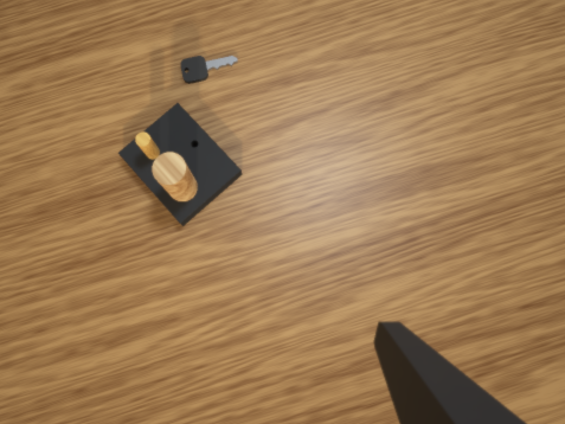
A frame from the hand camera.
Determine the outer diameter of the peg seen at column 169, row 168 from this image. 0.020 m
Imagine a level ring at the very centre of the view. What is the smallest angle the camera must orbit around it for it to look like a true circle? 12°
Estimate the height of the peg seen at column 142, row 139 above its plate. 0.025 m
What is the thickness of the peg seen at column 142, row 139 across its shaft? 0.010 m
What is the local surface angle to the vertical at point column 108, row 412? 90°
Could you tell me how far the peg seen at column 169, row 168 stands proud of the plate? 0.042 m
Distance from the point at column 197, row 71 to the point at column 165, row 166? 0.104 m
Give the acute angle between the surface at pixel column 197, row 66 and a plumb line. 90°
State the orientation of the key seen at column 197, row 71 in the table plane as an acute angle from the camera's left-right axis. 13°
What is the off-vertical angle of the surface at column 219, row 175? 90°
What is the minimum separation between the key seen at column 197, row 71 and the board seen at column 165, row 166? 0.021 m
